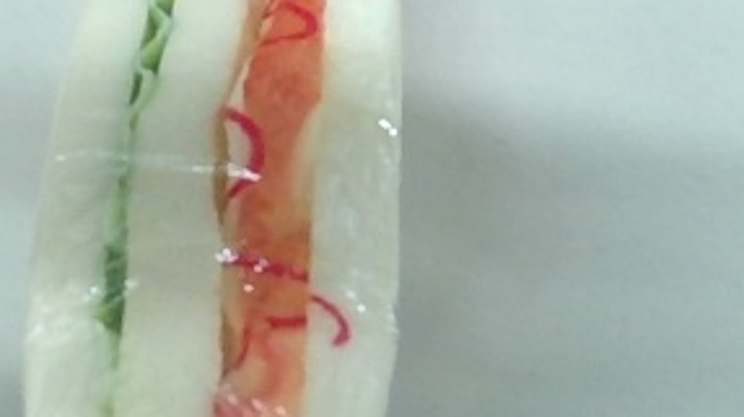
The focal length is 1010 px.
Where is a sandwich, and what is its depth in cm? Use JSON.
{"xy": [216, 312], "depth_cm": 12.9}
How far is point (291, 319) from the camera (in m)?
0.13
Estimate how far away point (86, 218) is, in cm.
13.5
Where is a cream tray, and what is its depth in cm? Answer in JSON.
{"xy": [740, 231], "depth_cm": 24.8}
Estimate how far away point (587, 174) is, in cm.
24.3
